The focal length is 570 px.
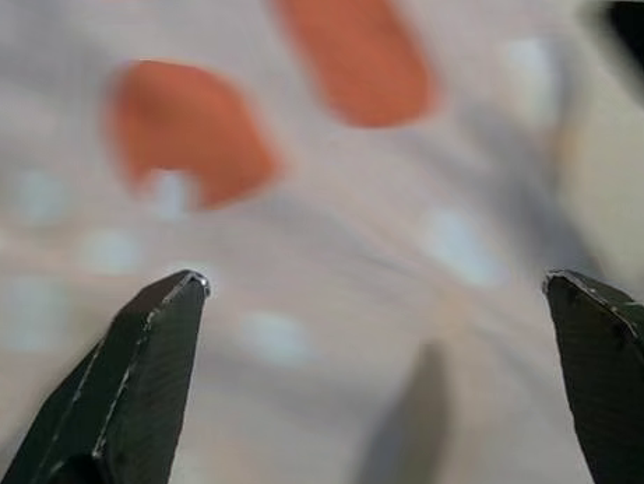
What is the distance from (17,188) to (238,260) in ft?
0.169

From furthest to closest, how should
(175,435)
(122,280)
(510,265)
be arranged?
(510,265)
(122,280)
(175,435)

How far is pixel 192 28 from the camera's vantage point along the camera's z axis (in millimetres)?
156

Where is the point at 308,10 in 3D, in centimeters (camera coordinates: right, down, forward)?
(-0.4, -6.9, 17.0)

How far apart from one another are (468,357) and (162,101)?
0.319ft

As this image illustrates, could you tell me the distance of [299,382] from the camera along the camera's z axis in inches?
4.64

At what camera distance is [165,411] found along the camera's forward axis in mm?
88

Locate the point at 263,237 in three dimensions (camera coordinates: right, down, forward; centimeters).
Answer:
(-1.3, -0.1, 13.2)

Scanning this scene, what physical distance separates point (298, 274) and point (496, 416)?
0.180ft

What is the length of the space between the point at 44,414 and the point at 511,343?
10.5cm

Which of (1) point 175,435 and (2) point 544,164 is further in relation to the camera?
(2) point 544,164

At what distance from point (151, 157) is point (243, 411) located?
0.063 m

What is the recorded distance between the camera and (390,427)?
119 millimetres

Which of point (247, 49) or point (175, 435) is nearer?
point (175, 435)

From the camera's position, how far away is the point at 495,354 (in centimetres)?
13.5

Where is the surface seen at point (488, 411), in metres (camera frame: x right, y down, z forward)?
(0.037, 0.038, 0.128)

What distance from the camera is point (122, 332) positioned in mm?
82

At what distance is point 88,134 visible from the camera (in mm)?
136

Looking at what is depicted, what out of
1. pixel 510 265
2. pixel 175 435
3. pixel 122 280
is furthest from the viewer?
pixel 510 265

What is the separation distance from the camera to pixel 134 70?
0.146 metres

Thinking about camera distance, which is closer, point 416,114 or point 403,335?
point 403,335

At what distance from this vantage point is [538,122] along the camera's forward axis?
0.187 metres

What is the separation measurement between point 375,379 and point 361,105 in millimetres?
77
